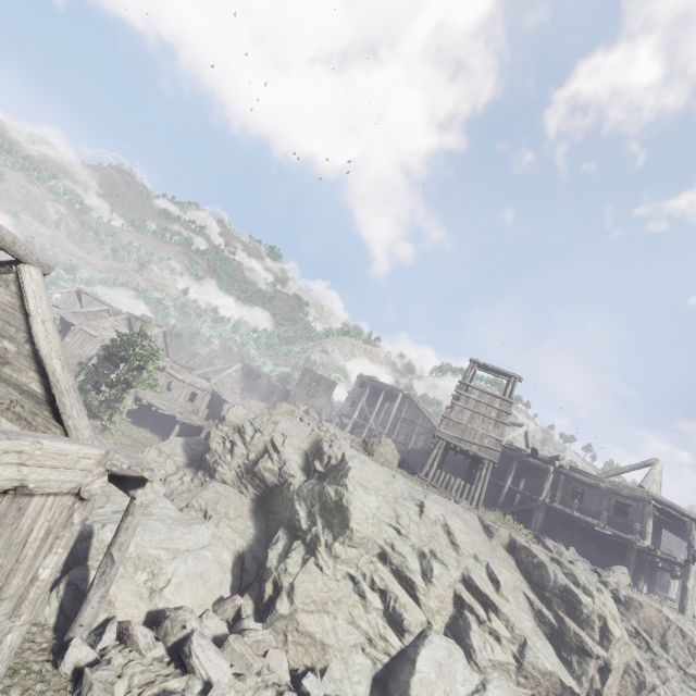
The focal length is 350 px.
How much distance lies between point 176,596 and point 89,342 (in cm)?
3056

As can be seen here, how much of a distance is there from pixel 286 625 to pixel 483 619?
6217mm

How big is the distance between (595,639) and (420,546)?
624 cm

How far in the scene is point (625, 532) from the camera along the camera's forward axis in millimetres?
21031

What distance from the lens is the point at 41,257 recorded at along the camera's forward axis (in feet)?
27.5

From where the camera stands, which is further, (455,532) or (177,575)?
(455,532)

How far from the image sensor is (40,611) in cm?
855

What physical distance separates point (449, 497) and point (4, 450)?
1616cm

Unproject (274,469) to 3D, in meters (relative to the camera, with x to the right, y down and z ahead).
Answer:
(-3.17, 5.24, 15.05)

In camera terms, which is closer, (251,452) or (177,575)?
(177,575)

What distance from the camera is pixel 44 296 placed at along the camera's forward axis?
8000 millimetres

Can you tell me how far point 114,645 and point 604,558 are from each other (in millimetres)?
25207

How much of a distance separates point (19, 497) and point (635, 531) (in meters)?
26.3

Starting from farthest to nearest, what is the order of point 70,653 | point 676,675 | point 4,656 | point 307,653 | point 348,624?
point 676,675
point 348,624
point 307,653
point 70,653
point 4,656

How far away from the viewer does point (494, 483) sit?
25.1 metres

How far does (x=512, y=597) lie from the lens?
12.0m

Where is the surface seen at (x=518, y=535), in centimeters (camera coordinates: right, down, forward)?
(769, 848, 1573)

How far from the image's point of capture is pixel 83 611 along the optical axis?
7902 mm

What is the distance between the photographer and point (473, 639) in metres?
10.7

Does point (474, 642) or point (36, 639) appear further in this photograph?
point (474, 642)

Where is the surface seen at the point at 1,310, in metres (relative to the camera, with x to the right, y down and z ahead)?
(-7.78, -0.84, 7.82)

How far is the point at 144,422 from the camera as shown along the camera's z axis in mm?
30219

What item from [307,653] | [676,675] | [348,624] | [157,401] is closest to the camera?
[307,653]
